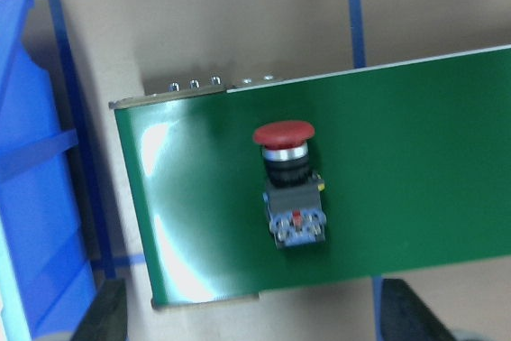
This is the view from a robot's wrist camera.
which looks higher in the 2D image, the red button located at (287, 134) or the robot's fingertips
The red button located at (287, 134)
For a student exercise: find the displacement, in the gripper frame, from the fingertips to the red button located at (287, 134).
Right: 2.8 centimeters, up: 4.6 centimeters, forward: 12.1 centimeters
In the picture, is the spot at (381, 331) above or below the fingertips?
Below
